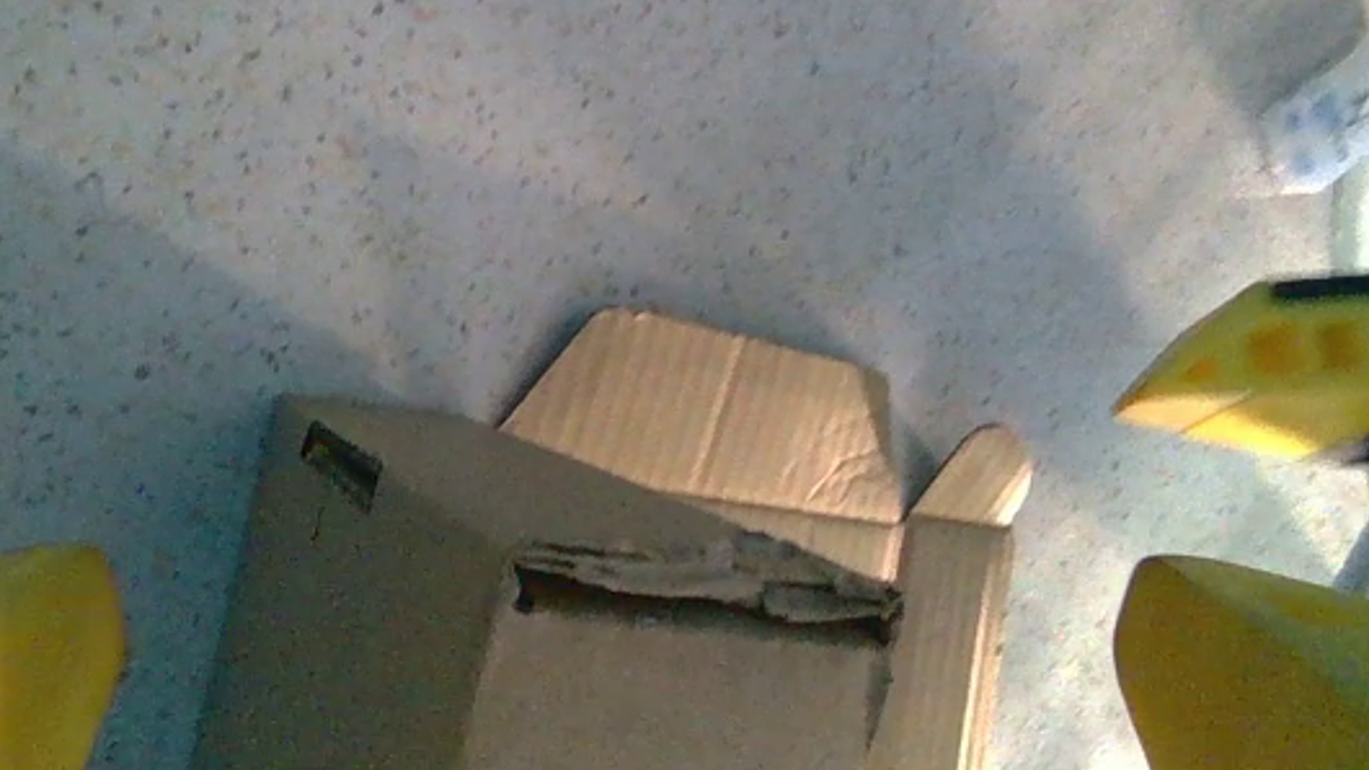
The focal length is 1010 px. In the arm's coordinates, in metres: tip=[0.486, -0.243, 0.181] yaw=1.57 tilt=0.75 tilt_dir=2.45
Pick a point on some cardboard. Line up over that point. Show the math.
Cardboard: pixel (492, 649)
Spot straight below the gripper: (575, 587)
Gap right in the picture ~ -0.008 m
Gap up in the picture ~ -0.006 m
Picture right, in the arm's axes = (cos(yaw), sin(yaw)) = (cos(1.57), sin(1.57)) = (0.001, 1.000)
Picture up, in the arm's axes = (-sin(yaw), cos(yaw)) = (-1.000, 0.001)
Move = gap right * picture right + gap up * picture up = -0.008 * (0.001, 1.000) + (-0.006) * (-1.000, 0.001) = (0.006, -0.008) m
Target = tip + move = (0.486, -0.243) + (0.006, -0.008) = (0.492, -0.251) m
Length of the move = sqrt(0.006**2 + (-0.008)**2) = 0.010 m
Lined up before moving (within 0.02 m)? 0.010 < 0.02, so yes
